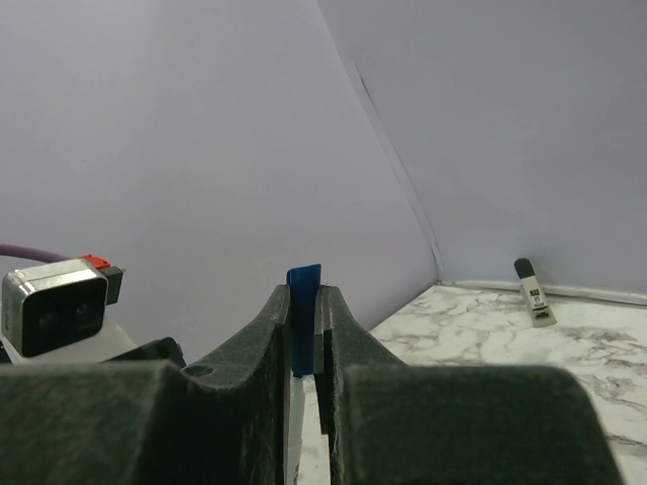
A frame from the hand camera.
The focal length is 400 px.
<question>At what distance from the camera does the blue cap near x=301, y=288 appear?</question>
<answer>Roughly 13.8 cm</answer>
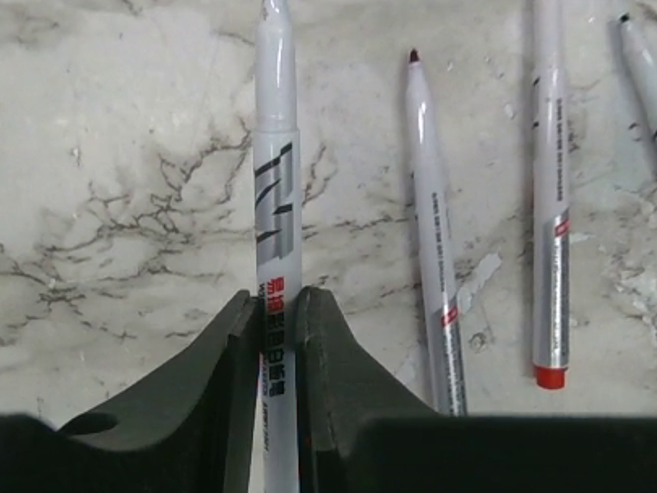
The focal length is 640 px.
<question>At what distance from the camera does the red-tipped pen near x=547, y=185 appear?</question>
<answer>Roughly 19.4 cm</answer>
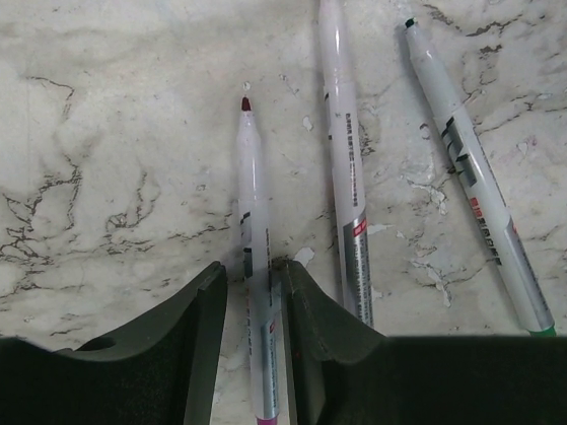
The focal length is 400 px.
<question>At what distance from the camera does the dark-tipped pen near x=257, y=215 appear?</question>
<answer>Roughly 14.1 cm</answer>
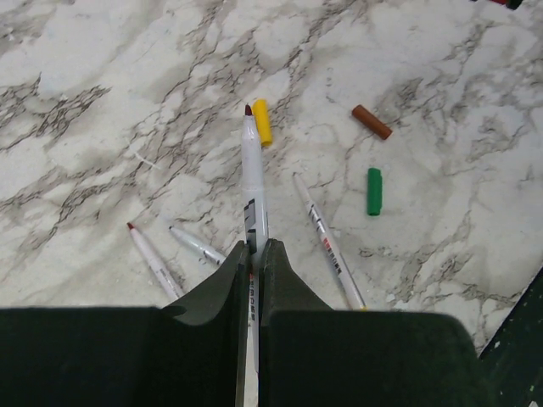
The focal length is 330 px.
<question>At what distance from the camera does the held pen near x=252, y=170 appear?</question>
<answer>Roughly 13.7 cm</answer>
